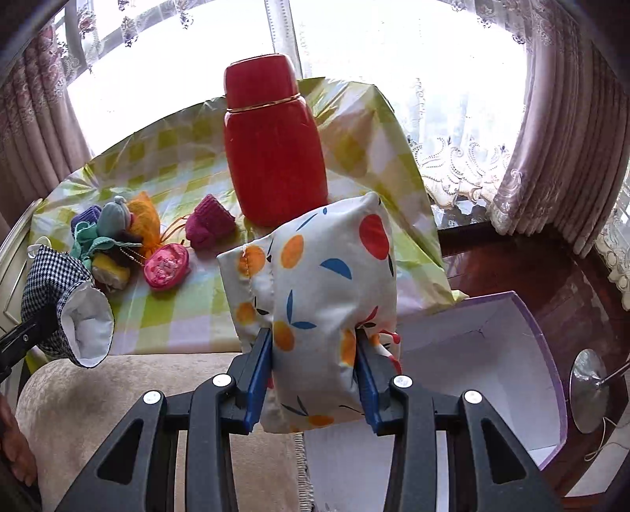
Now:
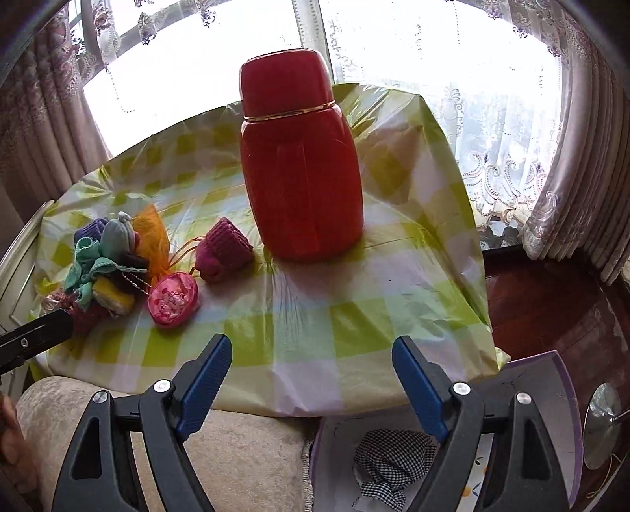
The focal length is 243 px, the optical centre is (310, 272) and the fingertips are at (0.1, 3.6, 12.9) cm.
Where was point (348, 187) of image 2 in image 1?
[313, 164]
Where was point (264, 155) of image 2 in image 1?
[244, 139]
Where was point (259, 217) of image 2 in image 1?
[240, 193]
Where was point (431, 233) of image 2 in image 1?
[387, 198]
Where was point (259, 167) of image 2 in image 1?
[240, 150]
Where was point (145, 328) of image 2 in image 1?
[141, 295]
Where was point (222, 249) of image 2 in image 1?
[210, 220]
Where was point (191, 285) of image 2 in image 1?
[183, 252]
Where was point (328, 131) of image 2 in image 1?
[295, 118]
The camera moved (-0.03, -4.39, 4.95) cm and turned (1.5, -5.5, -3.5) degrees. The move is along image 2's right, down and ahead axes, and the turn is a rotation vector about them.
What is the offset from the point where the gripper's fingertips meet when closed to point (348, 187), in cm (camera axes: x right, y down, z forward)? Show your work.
In image 1: (313, 164)
Lens distortion: too large to triangulate
Depth ≈ 23.1 cm
Right of the camera ≈ 3.8 cm
Down from the camera ≈ -8.5 cm
Offset = (right, down, depth) − fingertips = (3.8, -8.5, 23.1) − (0.1, 3.6, 12.9) = (3.7, -12.1, 10.2) cm
Between the fingers? no
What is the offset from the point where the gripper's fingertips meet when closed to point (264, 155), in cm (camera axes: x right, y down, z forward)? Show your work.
In image 1: (244, 139)
Lens distortion: too large to triangulate
Depth ≈ 20.0 cm
Right of the camera ≈ -4.2 cm
Down from the camera ≈ -10.6 cm
Offset = (right, down, depth) − fingertips = (-4.2, -10.6, 20.0) − (0.1, 3.6, 12.9) = (-4.3, -14.2, 7.1) cm
Between the fingers? no
